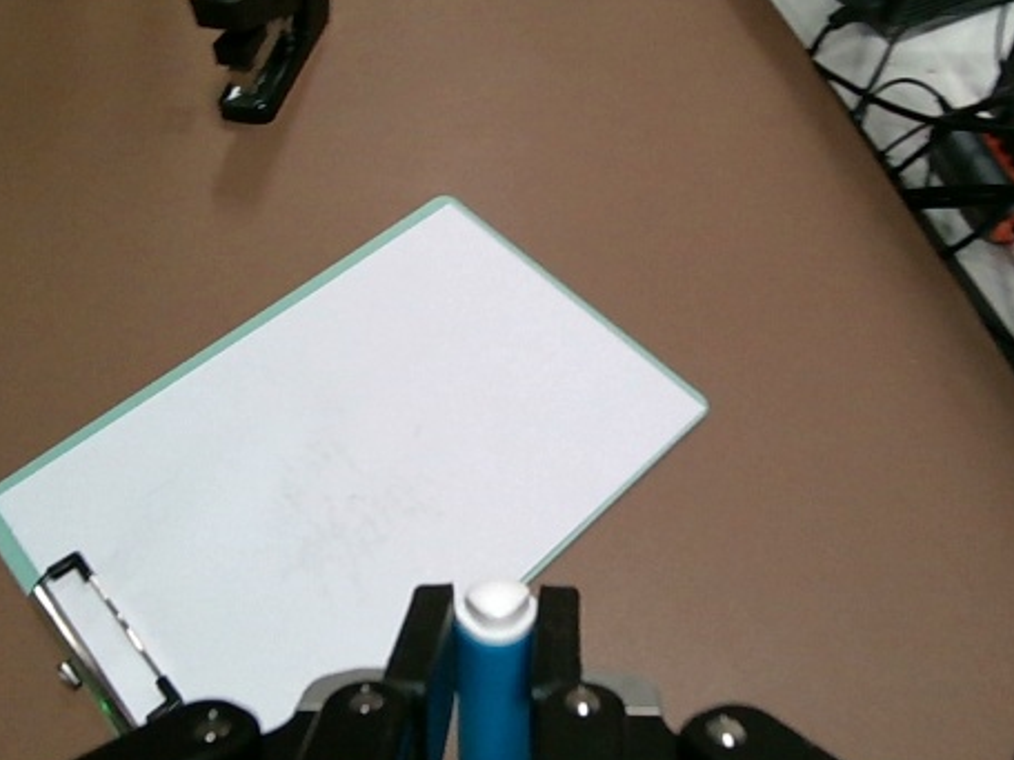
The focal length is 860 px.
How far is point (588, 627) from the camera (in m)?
0.394
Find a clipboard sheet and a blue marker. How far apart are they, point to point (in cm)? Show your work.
Clipboard sheet: at (430, 416), depth ≈ 45.6 cm
Blue marker: at (494, 610), depth ≈ 15.6 cm
Offset across the image ≈ 5.6 cm
Depth offset = 45.6 − 15.6 = 30.0 cm
Distance = √(offset across the image² + depth offset²) = √(5.6² + 30.0²) = 30.5 cm
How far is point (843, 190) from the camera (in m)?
0.564
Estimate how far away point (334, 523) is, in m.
0.419
